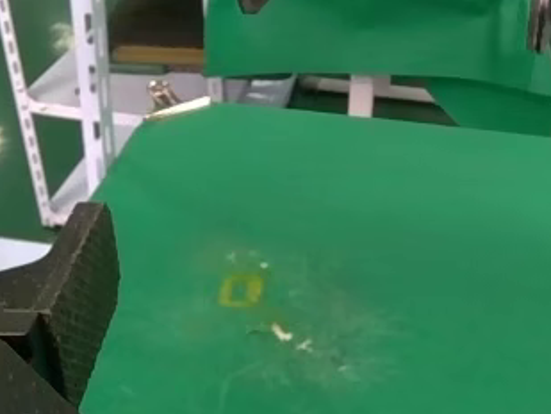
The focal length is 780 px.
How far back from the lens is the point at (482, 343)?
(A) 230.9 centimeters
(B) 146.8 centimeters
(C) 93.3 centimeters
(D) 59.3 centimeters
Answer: D
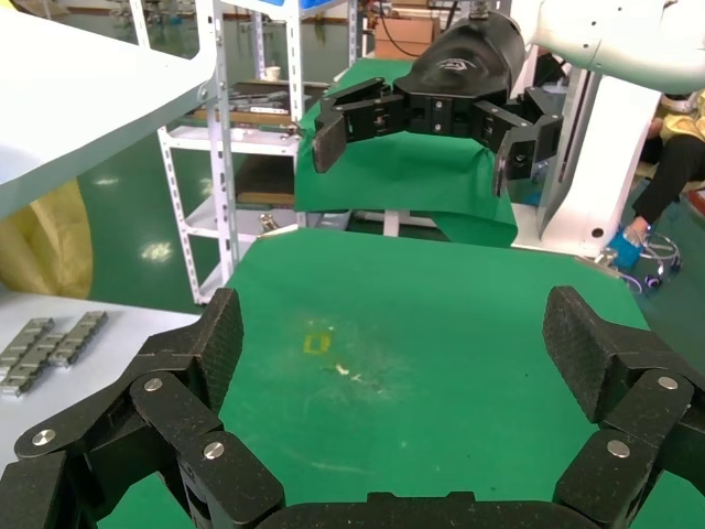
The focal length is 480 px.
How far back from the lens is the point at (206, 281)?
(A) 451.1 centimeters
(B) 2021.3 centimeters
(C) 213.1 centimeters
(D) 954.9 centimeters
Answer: C
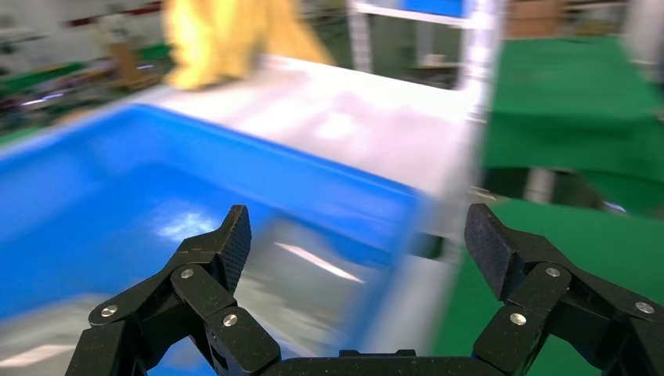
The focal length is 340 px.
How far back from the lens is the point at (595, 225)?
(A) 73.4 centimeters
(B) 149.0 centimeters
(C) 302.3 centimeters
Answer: A
